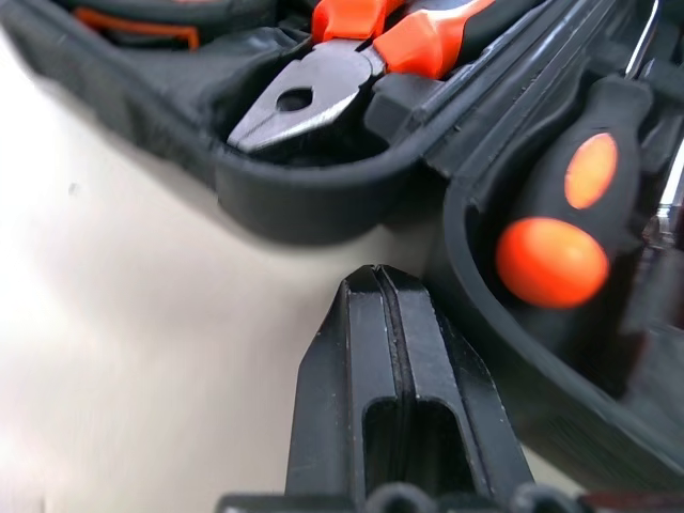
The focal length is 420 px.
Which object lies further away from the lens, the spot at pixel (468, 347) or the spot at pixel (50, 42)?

The spot at pixel (50, 42)

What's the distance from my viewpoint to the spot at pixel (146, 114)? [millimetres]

87mm

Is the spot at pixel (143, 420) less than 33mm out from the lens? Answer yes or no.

No

